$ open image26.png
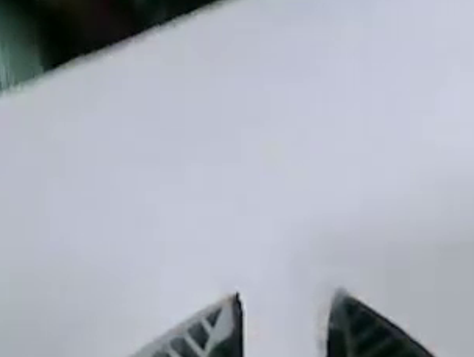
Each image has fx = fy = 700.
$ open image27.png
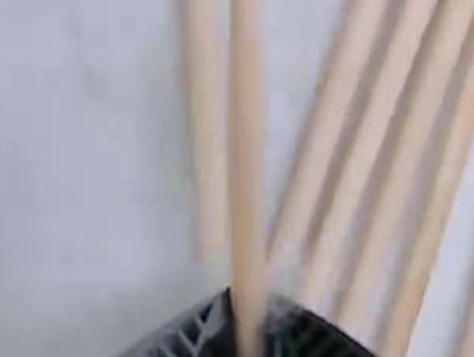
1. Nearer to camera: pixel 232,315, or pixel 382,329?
Pixel 232,315 is nearer the lens.
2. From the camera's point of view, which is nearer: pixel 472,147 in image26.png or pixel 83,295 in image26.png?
I'd say pixel 472,147 in image26.png.
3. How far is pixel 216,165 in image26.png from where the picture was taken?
That's 40.7cm.
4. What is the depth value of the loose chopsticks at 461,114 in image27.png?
Roughly 13.8cm from the viewpoint.
